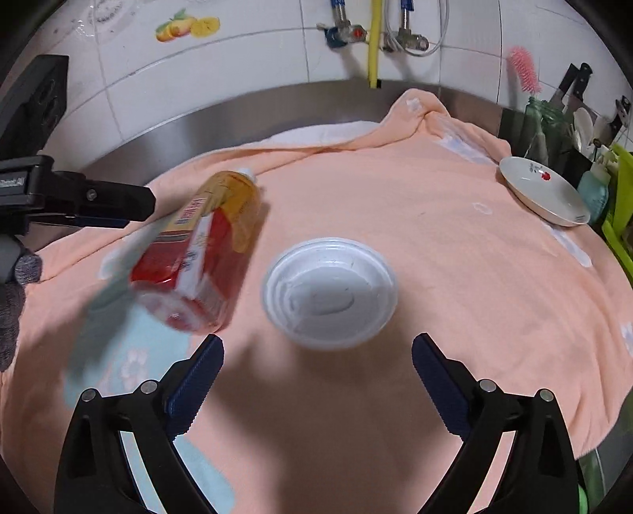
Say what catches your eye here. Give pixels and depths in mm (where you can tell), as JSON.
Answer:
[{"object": "white plastic lid", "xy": [330, 290], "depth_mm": 179}, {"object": "white dish", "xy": [542, 189]}, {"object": "bottle", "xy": [197, 253], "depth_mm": 140}]

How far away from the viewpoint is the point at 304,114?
348 millimetres

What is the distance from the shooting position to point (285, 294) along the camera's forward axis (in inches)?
7.00

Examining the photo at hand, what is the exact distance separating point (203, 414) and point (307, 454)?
0.072 meters

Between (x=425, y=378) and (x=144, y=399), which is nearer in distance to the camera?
(x=144, y=399)

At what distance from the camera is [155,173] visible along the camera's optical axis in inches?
12.20

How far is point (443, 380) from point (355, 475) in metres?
0.082

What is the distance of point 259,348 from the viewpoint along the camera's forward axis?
0.522 ft

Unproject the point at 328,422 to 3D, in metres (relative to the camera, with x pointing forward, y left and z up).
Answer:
(0.123, -0.008, -0.090)

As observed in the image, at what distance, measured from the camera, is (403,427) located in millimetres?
114

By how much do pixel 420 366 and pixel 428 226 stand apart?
6.62 inches

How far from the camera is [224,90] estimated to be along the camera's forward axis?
0.286m

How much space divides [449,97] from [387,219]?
0.425 meters

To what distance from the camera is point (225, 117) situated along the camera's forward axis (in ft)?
0.999

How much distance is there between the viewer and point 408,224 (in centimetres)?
22.7

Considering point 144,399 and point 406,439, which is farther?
point 406,439

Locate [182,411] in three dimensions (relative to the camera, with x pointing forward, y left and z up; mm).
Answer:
(64, 46, -49)

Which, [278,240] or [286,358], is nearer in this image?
[286,358]
